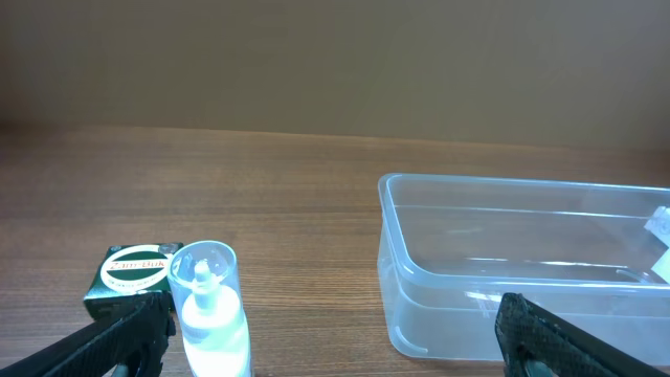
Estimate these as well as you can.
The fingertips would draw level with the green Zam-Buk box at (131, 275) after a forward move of 6 inches.
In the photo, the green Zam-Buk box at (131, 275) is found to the left of the gripper.
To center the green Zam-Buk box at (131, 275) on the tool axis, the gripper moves 7 inches to the left and 5 inches down.
